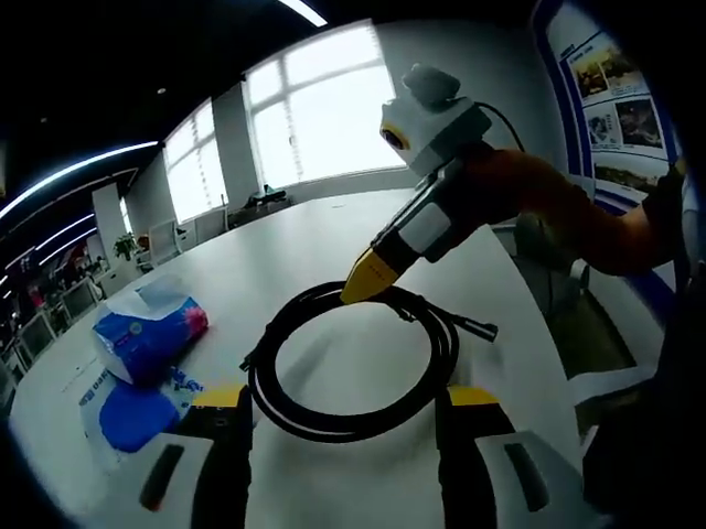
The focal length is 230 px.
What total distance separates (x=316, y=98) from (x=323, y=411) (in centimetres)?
253.5

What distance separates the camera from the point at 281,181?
2.33 meters

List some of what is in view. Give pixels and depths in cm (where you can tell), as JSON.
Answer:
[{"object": "white worktop", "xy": [331, 237], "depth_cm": 53.7}, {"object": "blue tissue pack", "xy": [149, 336]}, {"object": "coiled black rubber cable", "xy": [353, 364]}]

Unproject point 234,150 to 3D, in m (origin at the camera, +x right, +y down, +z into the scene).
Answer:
(-1.404, -1.576, 2.272)

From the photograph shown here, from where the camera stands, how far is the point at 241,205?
2552 mm

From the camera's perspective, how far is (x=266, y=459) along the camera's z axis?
10.4 centimetres

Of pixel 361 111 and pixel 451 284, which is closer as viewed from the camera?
pixel 451 284

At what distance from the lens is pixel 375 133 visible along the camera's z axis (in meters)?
1.78

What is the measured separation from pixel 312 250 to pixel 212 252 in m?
0.45

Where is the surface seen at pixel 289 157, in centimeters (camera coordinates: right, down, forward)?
(-63.7, -130.2, 217.5)

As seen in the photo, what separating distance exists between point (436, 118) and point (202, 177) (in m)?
3.67

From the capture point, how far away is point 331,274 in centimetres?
34.0

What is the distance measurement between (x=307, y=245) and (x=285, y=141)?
2199 millimetres

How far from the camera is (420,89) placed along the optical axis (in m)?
0.11

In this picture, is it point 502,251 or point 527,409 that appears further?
point 502,251

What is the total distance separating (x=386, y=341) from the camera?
0.19 meters

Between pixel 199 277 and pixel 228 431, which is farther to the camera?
pixel 199 277

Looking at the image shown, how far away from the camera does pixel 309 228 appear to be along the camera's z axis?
27.07 inches
